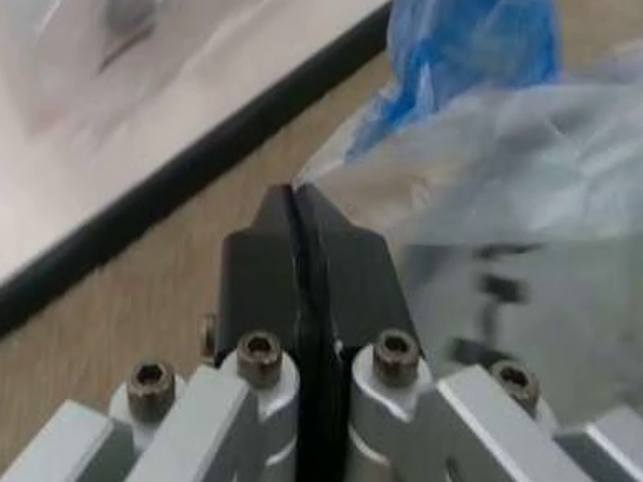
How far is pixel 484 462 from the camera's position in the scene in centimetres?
7.4

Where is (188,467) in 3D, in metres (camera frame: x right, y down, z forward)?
(-0.017, 0.022, 0.068)

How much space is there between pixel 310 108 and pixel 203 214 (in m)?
0.153

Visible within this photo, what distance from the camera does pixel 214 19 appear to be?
0.362 meters

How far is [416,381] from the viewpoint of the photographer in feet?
0.308

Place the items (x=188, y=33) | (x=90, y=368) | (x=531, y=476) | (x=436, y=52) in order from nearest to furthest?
(x=531, y=476)
(x=436, y=52)
(x=188, y=33)
(x=90, y=368)

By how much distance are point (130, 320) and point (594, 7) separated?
0.611 m

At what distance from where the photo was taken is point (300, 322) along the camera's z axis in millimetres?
102

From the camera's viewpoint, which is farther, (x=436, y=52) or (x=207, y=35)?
(x=207, y=35)

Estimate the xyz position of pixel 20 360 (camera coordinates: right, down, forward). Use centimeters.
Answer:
(-27.7, 8.3, 46.6)

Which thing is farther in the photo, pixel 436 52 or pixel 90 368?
pixel 90 368

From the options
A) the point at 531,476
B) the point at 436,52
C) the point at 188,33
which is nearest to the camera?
the point at 531,476

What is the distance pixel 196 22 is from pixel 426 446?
1.030ft

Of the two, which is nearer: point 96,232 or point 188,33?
point 188,33

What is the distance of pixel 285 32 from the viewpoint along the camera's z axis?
1.681 ft

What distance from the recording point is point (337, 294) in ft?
0.348

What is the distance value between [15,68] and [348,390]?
10.02 inches

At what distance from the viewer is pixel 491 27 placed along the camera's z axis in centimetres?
21.7

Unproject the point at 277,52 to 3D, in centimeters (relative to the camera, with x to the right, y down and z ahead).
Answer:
(-4.3, -13.8, 52.0)

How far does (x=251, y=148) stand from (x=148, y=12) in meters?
0.254

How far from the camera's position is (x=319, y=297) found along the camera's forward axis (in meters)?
0.109

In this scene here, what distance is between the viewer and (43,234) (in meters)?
0.442

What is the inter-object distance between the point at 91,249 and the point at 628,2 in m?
0.665
